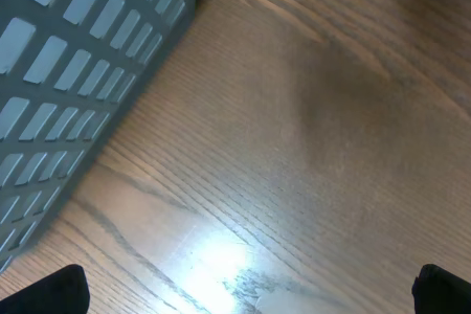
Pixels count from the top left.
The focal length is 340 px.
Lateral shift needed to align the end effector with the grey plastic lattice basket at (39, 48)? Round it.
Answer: For the grey plastic lattice basket: 10 centimetres to the left.
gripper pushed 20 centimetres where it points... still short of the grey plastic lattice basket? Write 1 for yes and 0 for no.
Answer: 0
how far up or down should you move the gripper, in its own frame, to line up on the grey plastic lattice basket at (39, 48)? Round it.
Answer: The up/down move of the end effector in its own frame that lines it up with the grey plastic lattice basket at (39, 48) is 5 centimetres up.
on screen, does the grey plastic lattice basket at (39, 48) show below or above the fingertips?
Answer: In the shot, the grey plastic lattice basket at (39, 48) is above the fingertips.
